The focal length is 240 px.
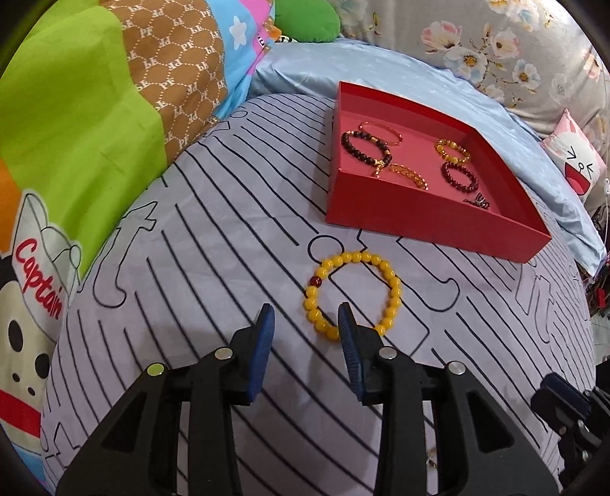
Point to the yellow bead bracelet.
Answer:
(353, 294)

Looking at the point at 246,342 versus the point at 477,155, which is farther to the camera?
the point at 477,155

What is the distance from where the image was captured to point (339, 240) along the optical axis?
16.7 centimetres

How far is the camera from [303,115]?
285 millimetres

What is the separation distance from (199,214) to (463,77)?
4.159 feet

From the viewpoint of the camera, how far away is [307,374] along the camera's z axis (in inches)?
4.49

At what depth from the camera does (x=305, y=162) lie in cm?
21.7

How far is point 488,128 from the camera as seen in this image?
0.365m

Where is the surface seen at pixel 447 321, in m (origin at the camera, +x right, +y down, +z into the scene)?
(0.101, 0.052, 0.138)

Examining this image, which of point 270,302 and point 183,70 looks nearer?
point 270,302

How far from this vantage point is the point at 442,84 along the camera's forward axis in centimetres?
55.7

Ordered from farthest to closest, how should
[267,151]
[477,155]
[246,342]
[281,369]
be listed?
[477,155] → [267,151] → [281,369] → [246,342]

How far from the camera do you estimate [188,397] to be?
6.3cm

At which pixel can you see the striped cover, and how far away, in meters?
(191,248), 0.147 meters

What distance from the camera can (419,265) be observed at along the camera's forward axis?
0.162 meters

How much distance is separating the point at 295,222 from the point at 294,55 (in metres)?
0.468

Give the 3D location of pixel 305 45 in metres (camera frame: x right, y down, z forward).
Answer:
(0.003, -0.647, 0.543)

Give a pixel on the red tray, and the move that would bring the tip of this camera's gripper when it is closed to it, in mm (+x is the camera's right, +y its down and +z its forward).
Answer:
[419, 225], offset (87, -51, 30)

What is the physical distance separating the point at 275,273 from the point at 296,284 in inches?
0.57

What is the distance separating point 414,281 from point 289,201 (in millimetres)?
114
